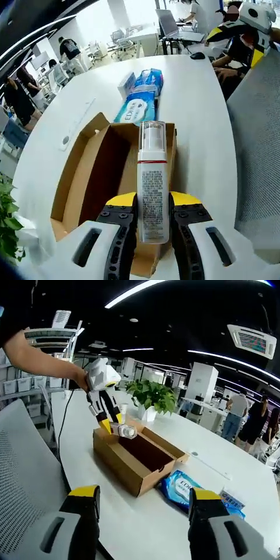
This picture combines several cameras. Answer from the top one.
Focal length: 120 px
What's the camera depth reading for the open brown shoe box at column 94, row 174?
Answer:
The depth is 0.237 meters.
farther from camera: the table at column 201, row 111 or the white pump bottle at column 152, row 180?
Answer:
The table is more distant.
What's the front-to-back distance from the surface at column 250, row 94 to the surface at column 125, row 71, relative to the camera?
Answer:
It's 0.427 meters deeper.
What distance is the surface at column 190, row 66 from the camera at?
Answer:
It's about 0.513 meters away.
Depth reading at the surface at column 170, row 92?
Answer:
Looks like 0.427 meters.
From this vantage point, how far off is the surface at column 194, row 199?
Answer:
It's roughly 0.085 meters from the lens.
